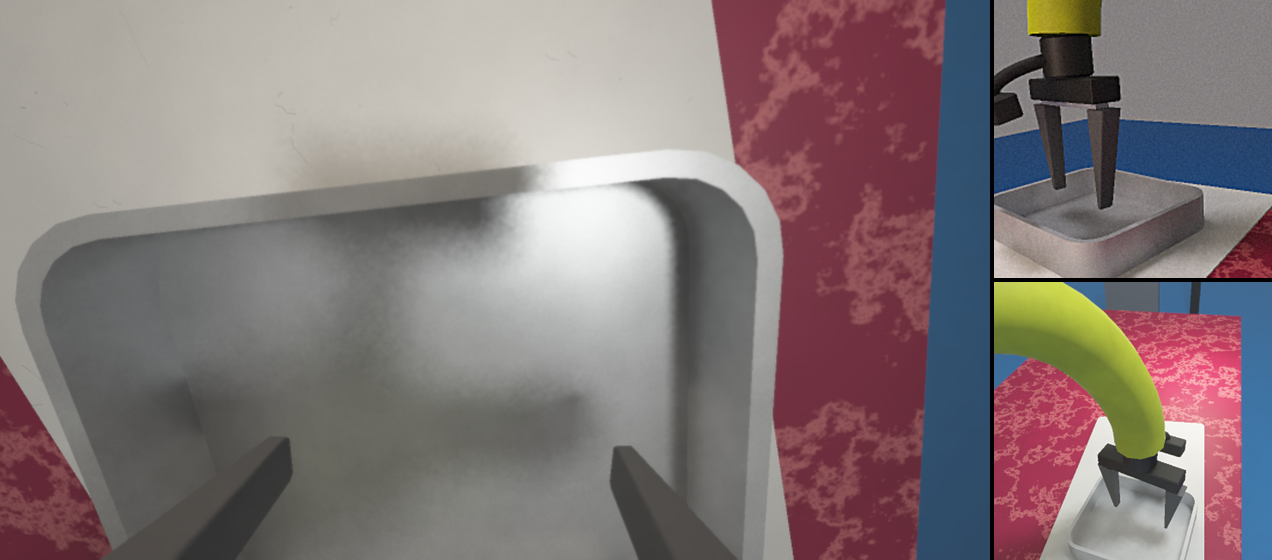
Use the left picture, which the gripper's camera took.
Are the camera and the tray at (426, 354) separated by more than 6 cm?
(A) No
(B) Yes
(B) Yes
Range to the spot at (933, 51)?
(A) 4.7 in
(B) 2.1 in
(A) 4.7 in
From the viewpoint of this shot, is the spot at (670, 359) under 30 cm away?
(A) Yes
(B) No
(A) Yes
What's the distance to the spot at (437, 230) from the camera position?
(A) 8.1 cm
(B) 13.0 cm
(B) 13.0 cm
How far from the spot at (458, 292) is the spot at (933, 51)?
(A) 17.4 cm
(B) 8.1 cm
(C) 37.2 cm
(A) 17.4 cm
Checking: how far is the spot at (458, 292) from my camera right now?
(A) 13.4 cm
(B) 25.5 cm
(A) 13.4 cm
